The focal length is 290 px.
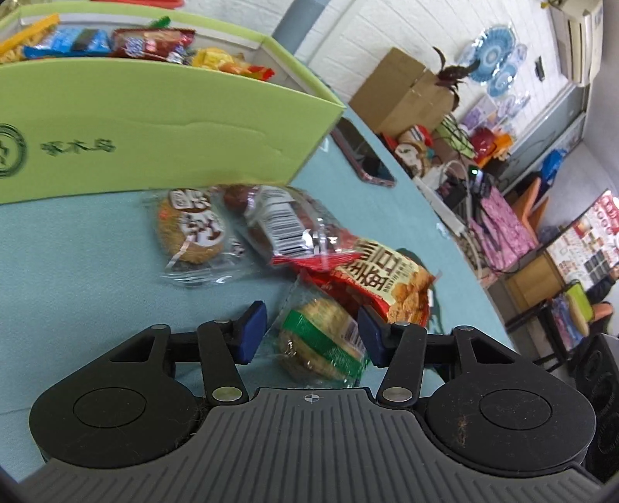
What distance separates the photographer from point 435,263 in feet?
1.115

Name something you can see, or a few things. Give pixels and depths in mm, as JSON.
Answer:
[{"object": "round wrapped cake", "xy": [192, 232], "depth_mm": 141}, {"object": "green box", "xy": [155, 128], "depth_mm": 135}, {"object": "barcode", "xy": [286, 228], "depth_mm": 167}, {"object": "orange snack bag", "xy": [387, 279], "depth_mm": 195}, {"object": "green-banded biscuit pack", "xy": [321, 344], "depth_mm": 146}]

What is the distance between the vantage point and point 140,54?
12.3 cm

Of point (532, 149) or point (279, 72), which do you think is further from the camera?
point (532, 149)

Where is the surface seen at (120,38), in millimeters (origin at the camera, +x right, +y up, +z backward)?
(-132, 138, -124)

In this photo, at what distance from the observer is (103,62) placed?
0.279ft

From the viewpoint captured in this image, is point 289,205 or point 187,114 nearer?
point 187,114

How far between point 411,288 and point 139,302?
0.178 m

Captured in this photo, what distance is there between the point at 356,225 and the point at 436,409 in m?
0.240

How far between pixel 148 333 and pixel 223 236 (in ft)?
0.259

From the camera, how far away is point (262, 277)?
0.610 feet

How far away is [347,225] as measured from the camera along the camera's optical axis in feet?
0.912

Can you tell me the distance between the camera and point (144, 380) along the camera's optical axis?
5.9 centimetres

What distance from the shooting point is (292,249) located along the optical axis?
16.2 centimetres

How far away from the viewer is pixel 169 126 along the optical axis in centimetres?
13.9

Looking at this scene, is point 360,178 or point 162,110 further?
point 360,178

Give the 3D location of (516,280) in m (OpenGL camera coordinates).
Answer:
(1.865, -0.356, -2.188)

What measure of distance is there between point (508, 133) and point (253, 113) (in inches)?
77.28
